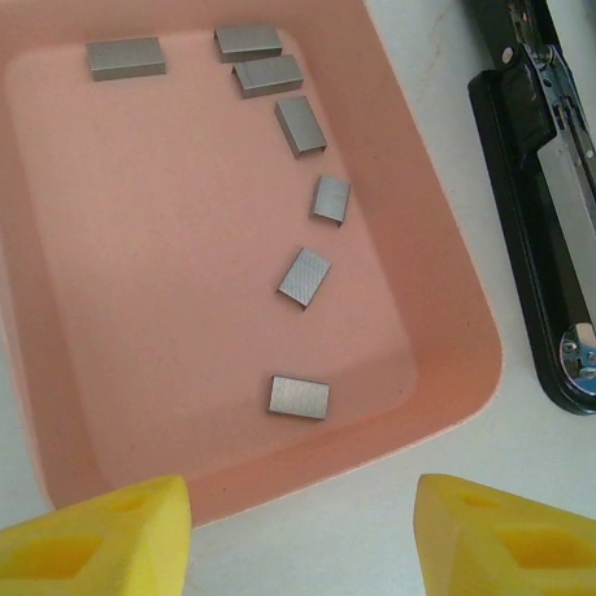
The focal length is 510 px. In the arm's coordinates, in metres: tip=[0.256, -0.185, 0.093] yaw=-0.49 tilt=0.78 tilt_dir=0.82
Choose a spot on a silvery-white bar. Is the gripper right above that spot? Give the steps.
Silvery-white bar: pixel (298, 397)
Spot straight below the gripper: (263, 491)
Error right in the image ≈ 0.017 m
Error up in the image ≈ 0.028 m
Image right, in the arm's axes = (cos(yaw), sin(yaw)) = (cos(-0.49), sin(-0.49)) = (0.882, -0.471)
Image up, in the arm's axes = (-sin(yaw), cos(yaw)) = (0.471, 0.882)
Move = error right * image right + error up * image up = 0.017 * (0.882, -0.471) + 0.028 * (0.471, 0.882) = (0.028, 0.017) m
New position = tip + move = (0.256, -0.185) + (0.028, 0.017) = (0.284, -0.168) m
Distance to move = sqrt(0.028^2 + 0.017^2) = 0.033 m
Lined up (within 0.02 m)? 0.033 >= 0.02, so no
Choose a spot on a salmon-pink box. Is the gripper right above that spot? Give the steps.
Salmon-pink box: pixel (165, 260)
Spot straight below the gripper: (263, 491)
Error right in the image ≈ -0.030 m
Error up in the image ≈ 0.075 m
Image right, in the arm's axes = (cos(yaw), sin(yaw)) = (cos(-0.49), sin(-0.49)) = (0.882, -0.471)
Image up, in the arm's axes = (-sin(yaw), cos(yaw)) = (0.471, 0.882)
Move = error right * image right + error up * image up = -0.030 * (0.882, -0.471) + 0.075 * (0.471, 0.882) = (0.009, 0.080) m
New position = tip + move = (0.256, -0.185) + (0.009, 0.080) = (0.265, -0.105) m
Distance to move = sqrt(0.009^2 + 0.080^2) = 0.081 m
Lined up (within 0.02 m)? 0.081 >= 0.02, so no
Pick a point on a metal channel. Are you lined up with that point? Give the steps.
Metal channel: pixel (579, 234)
Spot straight below the gripper: (263, 491)
Error right in the image ≈ 0.123 m
Error up in the image ≈ 0.090 m
Image right, in the arm's axes = (cos(yaw), sin(yaw)) = (cos(-0.49), sin(-0.49)) = (0.882, -0.471)
Image up, in the arm's axes = (-sin(yaw), cos(yaw)) = (0.471, 0.882)
Move = error right * image right + error up * image up = 0.123 * (0.882, -0.471) + 0.090 * (0.471, 0.882) = (0.151, 0.021) m
New position = tip + move = (0.256, -0.185) + (0.151, 0.021) = (0.407, -0.164) m
Distance to move = sqrt(0.151^2 + 0.021^2) = 0.152 m
Lined up (within 0.02 m)? 0.152 >= 0.02, so no
